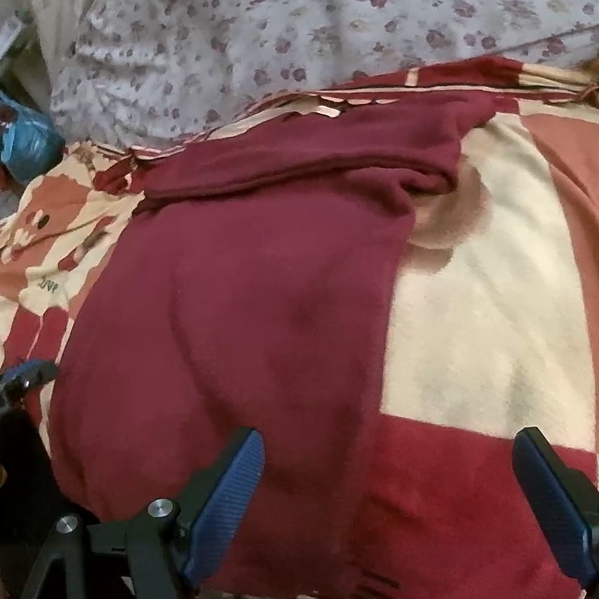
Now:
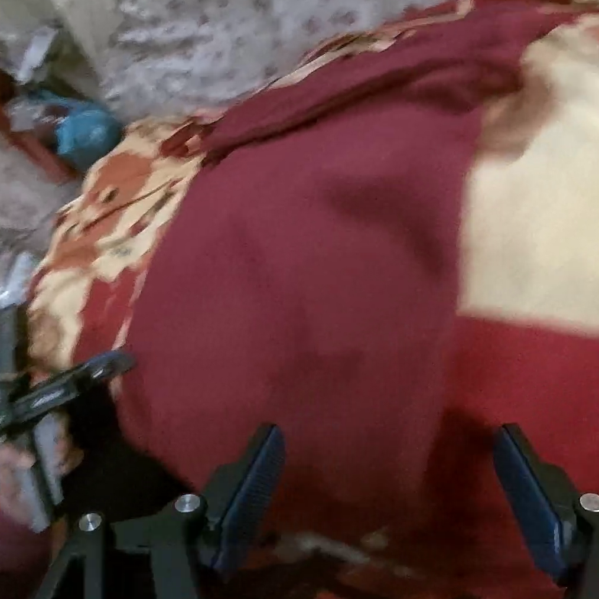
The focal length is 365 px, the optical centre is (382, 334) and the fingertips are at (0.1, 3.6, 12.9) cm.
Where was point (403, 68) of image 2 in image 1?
[345, 156]
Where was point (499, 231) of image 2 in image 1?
[419, 343]
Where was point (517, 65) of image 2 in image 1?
[454, 166]
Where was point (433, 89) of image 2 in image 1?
[370, 184]
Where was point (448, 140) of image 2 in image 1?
[379, 243]
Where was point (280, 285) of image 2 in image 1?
[205, 358]
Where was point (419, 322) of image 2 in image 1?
[339, 416]
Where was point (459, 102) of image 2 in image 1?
[393, 202]
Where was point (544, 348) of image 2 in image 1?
[451, 449]
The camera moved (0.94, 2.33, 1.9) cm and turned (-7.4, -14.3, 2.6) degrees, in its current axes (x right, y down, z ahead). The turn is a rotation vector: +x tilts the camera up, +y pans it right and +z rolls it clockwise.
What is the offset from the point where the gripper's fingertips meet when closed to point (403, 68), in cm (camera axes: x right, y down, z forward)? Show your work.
In image 1: (345, 156)
Lens distortion: too large to triangulate
Depth by eye ~ 20.4 cm
Right of the camera ~ 1.4 cm
Down from the camera ~ -18.5 cm
Offset = (right, down, depth) - fingertips = (1.4, -18.5, 20.4) - (0.1, 3.6, 12.9) = (1.3, -22.1, 7.5) cm
Is that point where the fingertips would close? no
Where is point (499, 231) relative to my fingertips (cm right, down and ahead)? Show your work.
In image 1: (419, 343)
Lens distortion: too large to triangulate
Depth by eye ~ 14.7 cm
Right of the camera ~ 5.0 cm
Down from the camera ~ -4.4 cm
Offset = (right, down, depth) - fingertips = (5.0, -4.4, 14.7) - (0.1, 3.6, 12.9) = (4.9, -8.0, 1.8) cm
Is that point where the fingertips would close? no
